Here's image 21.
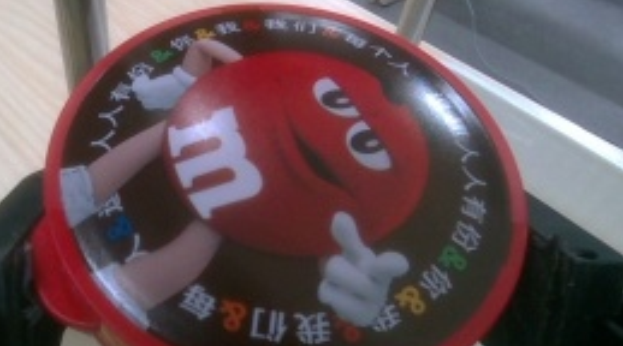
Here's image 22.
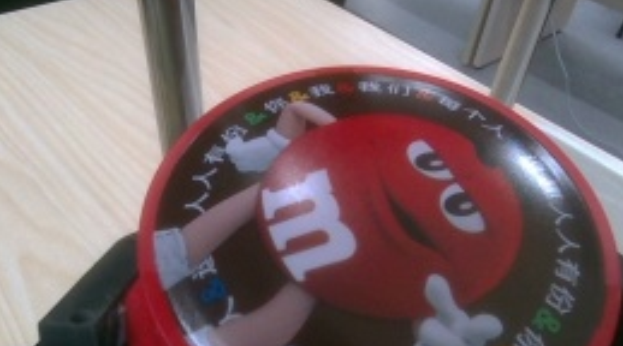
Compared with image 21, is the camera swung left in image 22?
yes

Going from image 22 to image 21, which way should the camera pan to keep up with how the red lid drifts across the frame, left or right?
left

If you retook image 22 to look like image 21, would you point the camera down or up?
down

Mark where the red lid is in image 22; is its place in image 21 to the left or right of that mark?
left

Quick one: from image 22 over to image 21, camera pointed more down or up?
down

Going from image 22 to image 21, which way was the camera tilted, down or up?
down

